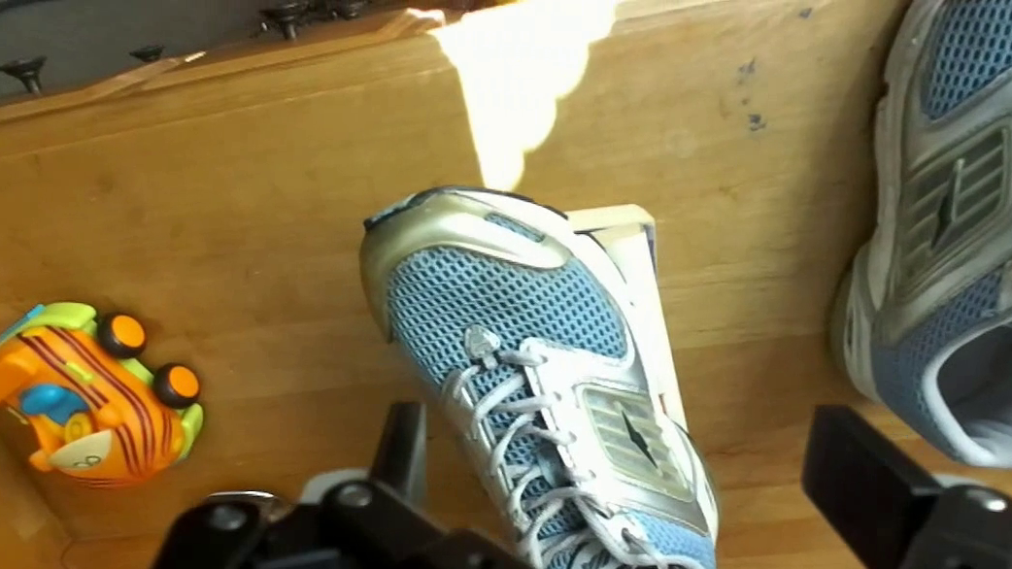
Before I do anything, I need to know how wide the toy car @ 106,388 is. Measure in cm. Just about 11.7 cm.
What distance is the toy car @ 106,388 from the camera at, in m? Depth: 0.410 m.
